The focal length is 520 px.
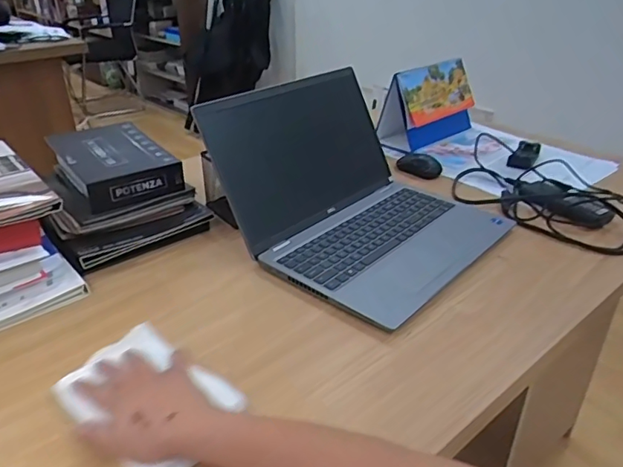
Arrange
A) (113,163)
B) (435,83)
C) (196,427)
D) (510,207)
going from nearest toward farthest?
(196,427) < (113,163) < (510,207) < (435,83)

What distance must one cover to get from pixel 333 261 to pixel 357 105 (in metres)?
0.349

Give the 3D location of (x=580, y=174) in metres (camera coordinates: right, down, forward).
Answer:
(0.464, -0.102, 0.901)

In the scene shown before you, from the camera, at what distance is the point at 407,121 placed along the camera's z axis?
1.071m

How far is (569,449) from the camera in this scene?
1.407 meters

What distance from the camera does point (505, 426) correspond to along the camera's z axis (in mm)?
949

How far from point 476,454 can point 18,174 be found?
2.922 ft

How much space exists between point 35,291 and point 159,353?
217mm

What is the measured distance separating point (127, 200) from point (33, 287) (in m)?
0.180

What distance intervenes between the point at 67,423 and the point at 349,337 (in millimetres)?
316

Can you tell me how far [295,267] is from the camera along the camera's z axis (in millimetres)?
711

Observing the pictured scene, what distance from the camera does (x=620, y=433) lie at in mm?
1459

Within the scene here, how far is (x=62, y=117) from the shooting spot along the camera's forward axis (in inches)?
91.12

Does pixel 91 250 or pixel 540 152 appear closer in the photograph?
pixel 91 250

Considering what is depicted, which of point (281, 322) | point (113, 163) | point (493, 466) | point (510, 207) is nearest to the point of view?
point (281, 322)

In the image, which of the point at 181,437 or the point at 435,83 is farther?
the point at 435,83

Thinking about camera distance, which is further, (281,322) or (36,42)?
(36,42)

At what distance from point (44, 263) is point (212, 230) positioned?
0.813 ft

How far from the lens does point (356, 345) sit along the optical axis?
2.077 ft

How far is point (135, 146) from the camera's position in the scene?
2.739 ft

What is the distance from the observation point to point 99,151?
2.702 feet

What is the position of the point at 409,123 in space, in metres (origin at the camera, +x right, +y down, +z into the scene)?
(0.200, -0.224, 1.071)

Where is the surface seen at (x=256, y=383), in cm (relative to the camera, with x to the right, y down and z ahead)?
(-7.4, 19.9, 69.6)
